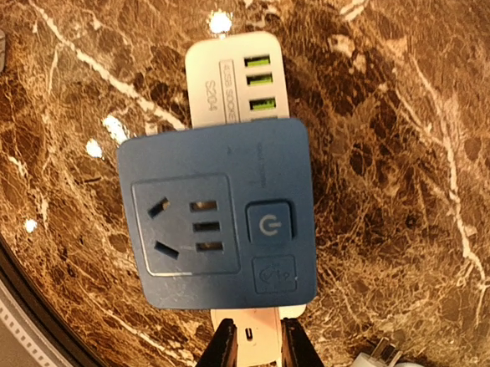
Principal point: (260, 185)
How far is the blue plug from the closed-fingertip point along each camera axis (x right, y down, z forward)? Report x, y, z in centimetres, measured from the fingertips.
[-1.2, -4.4, -1.2]
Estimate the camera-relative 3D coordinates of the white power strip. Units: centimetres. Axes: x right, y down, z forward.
[-1.0, -5.9, 13.1]
